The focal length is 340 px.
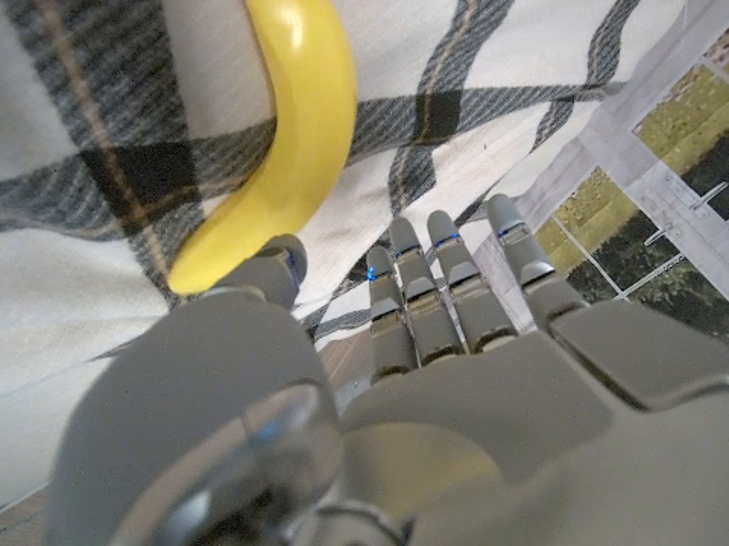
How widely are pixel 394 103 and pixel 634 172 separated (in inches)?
12.22

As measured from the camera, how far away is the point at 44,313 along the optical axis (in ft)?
0.573

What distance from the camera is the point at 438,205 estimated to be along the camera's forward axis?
0.295 meters

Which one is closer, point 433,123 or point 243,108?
point 243,108

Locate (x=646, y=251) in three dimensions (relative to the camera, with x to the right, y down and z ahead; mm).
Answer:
(315, -23, 344)

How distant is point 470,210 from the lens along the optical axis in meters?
0.381

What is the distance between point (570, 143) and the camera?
39.0 cm

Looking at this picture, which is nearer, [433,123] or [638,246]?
[433,123]

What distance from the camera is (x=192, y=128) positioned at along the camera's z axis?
0.493 feet

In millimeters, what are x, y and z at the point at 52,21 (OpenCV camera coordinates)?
(-86, -65, 108)

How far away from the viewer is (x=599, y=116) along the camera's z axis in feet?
1.172

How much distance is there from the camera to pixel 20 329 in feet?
0.588

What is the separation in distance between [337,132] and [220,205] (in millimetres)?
77

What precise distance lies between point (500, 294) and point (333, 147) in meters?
0.442

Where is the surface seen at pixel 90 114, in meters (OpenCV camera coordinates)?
(-0.093, -0.050, 0.130)

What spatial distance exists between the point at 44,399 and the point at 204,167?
18.8 cm

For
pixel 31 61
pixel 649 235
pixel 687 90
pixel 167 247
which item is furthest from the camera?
pixel 649 235

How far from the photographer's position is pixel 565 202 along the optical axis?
1.338ft

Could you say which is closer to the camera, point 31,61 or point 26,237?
point 31,61

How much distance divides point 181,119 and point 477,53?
16.4 centimetres

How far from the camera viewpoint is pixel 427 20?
16.3cm

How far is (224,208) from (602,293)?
1.406ft

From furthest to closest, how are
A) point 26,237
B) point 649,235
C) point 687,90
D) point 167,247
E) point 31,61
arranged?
1. point 649,235
2. point 687,90
3. point 167,247
4. point 26,237
5. point 31,61
